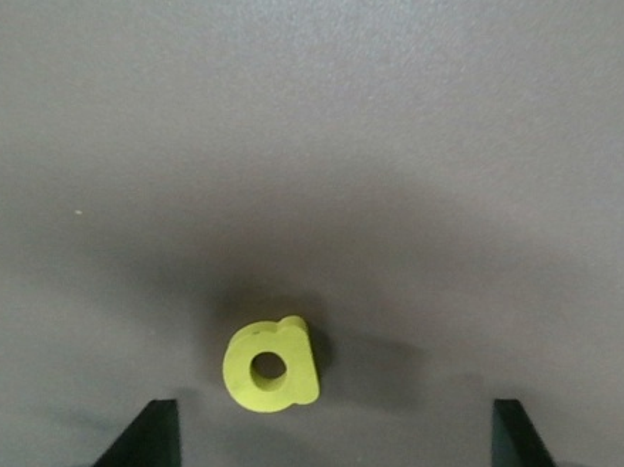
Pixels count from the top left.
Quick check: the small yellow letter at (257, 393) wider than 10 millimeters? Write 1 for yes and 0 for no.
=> 1
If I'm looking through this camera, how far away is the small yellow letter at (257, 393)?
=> I'd estimate 150 millimeters.
